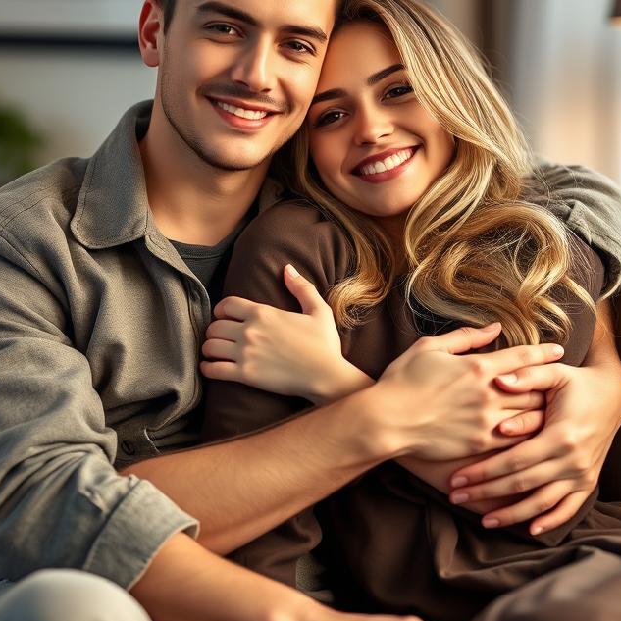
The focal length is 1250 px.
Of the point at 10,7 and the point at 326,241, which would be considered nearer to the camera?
the point at 326,241

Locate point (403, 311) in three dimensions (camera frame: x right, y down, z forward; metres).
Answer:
(0.12, 0.00, 1.62)

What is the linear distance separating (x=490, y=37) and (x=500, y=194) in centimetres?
197

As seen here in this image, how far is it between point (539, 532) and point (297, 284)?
1.37 feet

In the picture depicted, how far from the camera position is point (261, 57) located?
162 cm

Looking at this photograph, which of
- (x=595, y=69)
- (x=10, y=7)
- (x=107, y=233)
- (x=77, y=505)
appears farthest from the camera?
(x=10, y=7)

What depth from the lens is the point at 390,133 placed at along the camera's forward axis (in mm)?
1680

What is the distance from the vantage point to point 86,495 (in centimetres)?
132

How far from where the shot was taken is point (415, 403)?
1.47 metres

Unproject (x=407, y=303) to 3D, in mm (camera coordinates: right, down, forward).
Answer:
(125, -9, 1618)

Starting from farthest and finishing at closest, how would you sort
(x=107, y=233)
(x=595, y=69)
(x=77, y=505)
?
(x=595, y=69), (x=107, y=233), (x=77, y=505)

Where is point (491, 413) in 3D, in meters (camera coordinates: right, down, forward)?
(0.21, 0.12, 1.49)

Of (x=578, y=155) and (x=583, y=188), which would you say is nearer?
(x=583, y=188)

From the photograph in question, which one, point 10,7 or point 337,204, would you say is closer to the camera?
point 337,204

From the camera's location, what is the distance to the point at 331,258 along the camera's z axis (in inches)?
64.1

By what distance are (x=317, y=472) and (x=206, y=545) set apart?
0.50 feet

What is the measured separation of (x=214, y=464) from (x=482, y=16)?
8.14 ft

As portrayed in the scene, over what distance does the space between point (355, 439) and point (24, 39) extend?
11.3 feet

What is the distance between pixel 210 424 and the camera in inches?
60.6

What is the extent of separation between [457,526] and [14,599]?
57cm

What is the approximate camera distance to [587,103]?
11.2ft

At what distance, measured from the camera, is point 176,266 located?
1.60 m

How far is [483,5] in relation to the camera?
3613 mm
